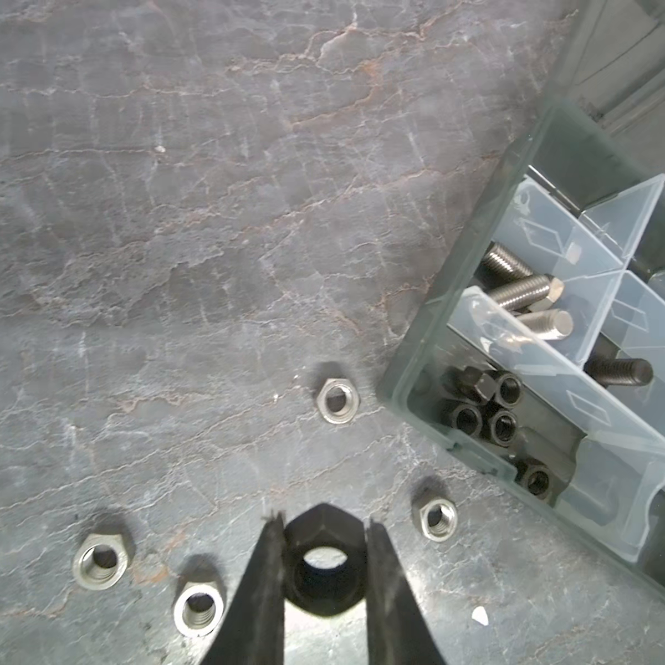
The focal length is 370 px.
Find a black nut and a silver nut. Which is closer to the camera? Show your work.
Black nut: at (326, 592), depth: about 9.1 cm
Silver nut: at (100, 559), depth: about 18.6 cm
Depths: 9.1 < 18.6
Closer: black nut
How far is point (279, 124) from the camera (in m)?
0.226
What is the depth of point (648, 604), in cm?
25.7
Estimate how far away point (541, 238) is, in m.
0.219
